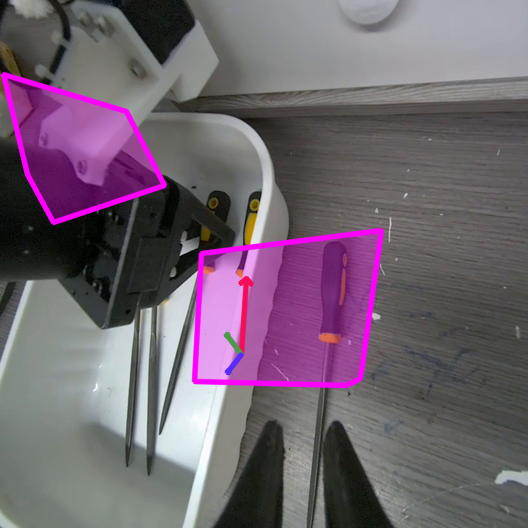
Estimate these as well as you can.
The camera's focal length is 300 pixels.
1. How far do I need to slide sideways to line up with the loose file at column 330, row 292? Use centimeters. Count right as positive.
1.2
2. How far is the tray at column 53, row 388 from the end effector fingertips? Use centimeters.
22.1
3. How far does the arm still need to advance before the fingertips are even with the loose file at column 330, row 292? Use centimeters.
9.7
